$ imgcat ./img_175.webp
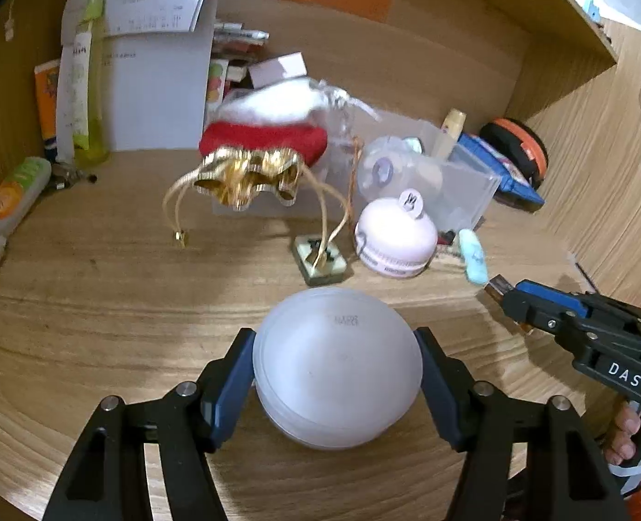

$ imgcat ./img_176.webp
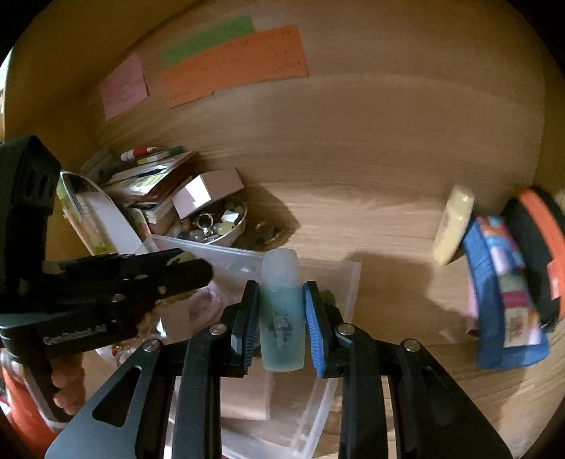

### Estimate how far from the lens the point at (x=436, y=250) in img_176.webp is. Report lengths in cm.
22.5

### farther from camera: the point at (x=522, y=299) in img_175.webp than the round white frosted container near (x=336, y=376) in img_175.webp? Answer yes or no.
yes

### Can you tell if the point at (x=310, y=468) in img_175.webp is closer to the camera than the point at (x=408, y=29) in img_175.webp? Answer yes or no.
yes

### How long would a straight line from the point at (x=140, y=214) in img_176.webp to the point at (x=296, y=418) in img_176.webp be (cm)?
30.0

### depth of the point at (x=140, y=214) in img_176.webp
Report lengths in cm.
25.3

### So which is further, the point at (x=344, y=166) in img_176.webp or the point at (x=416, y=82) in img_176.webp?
point at (x=344, y=166) in img_176.webp

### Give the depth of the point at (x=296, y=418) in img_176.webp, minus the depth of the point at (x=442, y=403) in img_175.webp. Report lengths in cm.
6.2

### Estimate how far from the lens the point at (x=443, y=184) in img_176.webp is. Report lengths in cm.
20.4

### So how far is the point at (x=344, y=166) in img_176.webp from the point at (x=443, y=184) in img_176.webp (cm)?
13.0

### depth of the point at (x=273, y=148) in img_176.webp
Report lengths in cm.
25.7

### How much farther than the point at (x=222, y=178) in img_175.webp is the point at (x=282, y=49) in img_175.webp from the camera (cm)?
22.4

